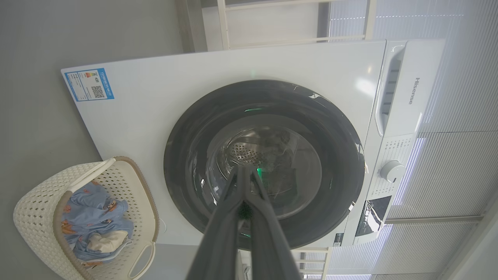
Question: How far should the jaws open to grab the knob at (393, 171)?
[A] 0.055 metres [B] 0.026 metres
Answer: [A]

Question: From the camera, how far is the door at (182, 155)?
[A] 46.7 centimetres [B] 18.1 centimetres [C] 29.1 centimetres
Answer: [A]

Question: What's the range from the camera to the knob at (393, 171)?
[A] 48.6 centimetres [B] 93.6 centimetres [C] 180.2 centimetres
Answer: [A]

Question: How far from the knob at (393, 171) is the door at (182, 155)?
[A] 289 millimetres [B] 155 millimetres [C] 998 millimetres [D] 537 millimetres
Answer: [D]

